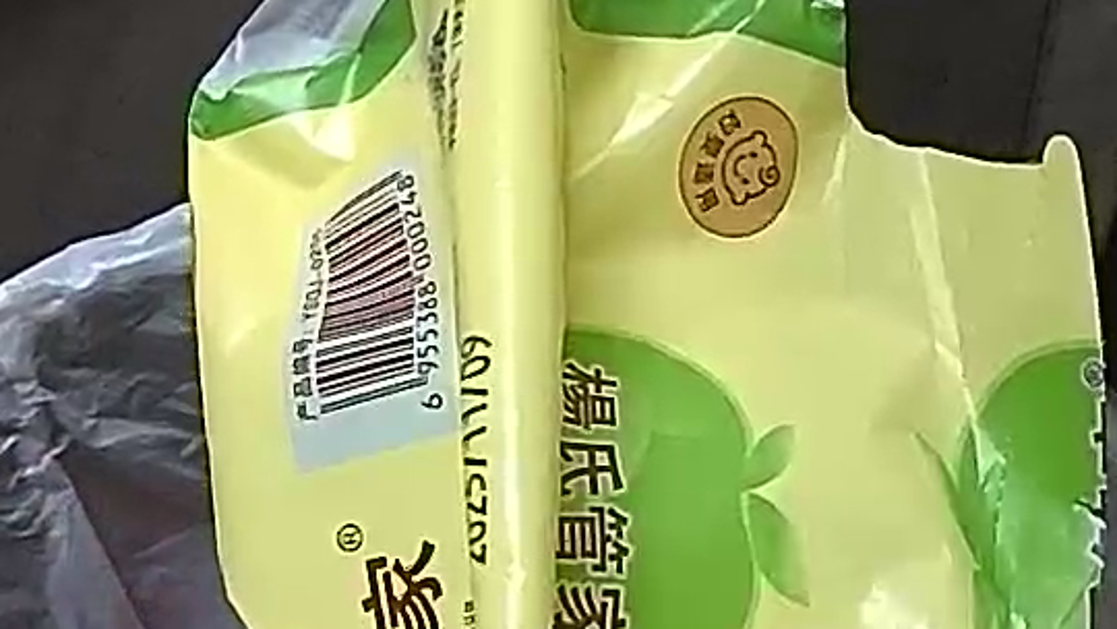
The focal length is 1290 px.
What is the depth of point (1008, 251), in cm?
15.2
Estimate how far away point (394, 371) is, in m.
0.156
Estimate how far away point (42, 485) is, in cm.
32.0
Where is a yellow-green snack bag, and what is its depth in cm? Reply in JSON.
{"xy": [720, 462], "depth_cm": 14.1}
